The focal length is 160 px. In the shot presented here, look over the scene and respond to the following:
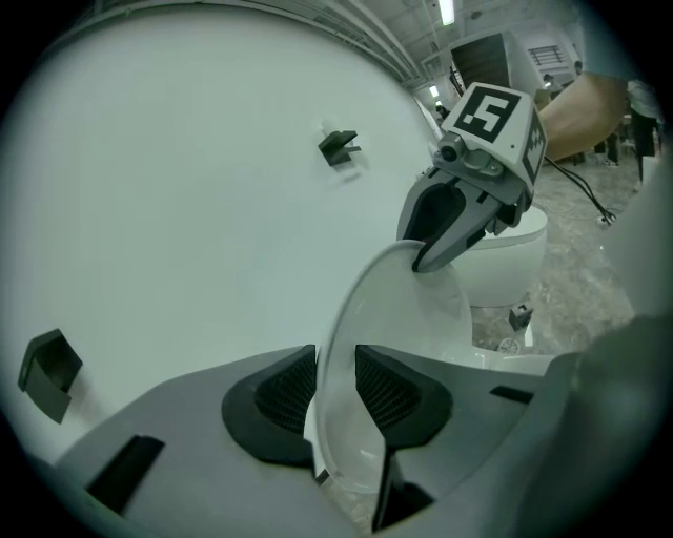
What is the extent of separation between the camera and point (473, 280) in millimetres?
725

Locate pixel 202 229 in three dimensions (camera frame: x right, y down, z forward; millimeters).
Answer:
(-320, -91, 306)

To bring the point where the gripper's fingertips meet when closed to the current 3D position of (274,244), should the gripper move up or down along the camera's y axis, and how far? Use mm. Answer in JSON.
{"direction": "up", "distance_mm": 121}

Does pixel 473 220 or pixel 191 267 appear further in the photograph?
pixel 191 267

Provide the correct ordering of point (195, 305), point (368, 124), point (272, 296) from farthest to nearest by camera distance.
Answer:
point (368, 124) > point (272, 296) > point (195, 305)

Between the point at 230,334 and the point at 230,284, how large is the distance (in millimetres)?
126

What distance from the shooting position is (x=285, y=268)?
44.9 centimetres

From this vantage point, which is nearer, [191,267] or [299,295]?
[191,267]

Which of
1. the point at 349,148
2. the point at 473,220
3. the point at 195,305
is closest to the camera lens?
the point at 473,220

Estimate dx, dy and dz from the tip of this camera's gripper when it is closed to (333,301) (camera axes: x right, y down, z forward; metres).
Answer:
(-0.021, 0.065, 0.450)

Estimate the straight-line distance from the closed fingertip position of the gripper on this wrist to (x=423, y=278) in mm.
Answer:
93

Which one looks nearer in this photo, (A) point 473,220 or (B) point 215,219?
(A) point 473,220

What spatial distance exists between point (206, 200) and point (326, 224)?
37.7cm

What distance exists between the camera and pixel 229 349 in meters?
0.328

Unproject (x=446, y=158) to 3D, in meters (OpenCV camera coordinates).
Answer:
(0.086, -0.087, 0.096)

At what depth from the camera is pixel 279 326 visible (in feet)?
1.384

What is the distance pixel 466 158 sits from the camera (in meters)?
0.088

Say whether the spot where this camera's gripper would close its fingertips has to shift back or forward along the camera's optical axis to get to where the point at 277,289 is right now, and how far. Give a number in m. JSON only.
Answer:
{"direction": "forward", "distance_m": 0.318}

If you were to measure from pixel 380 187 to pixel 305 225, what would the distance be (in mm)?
564

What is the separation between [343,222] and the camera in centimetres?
61.5

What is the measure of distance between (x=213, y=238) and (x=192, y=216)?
73mm

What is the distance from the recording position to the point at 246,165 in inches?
14.67

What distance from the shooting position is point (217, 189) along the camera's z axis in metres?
0.324

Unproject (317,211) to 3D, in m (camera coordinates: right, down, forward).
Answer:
(-0.071, -0.196, 0.533)

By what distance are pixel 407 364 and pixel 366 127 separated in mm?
1187

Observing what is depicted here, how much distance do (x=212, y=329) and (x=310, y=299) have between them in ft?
0.941

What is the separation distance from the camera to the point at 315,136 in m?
0.542
